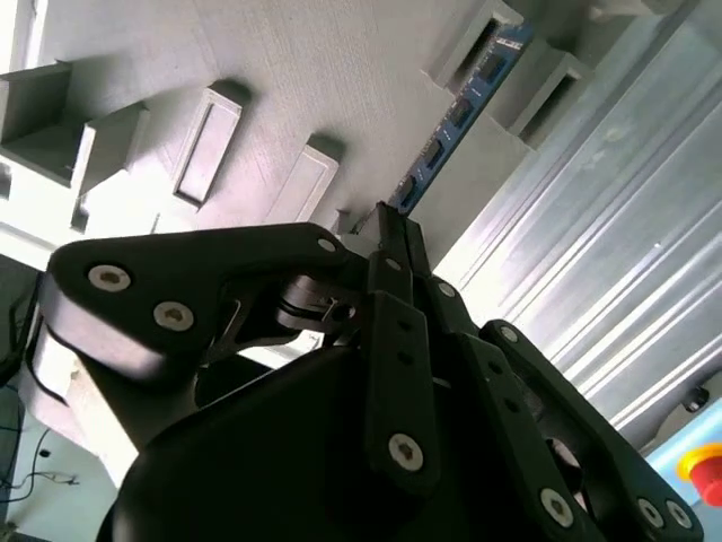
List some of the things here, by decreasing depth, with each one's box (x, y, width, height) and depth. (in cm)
gray rectangular block: [265, 145, 73, 79]; 20.1 cm
gray rectangular block: [173, 81, 70, 129]; 19.1 cm
gray open box: [0, 62, 146, 145]; 18.7 cm
gray open box: [423, 0, 169, 149]; 16.7 cm

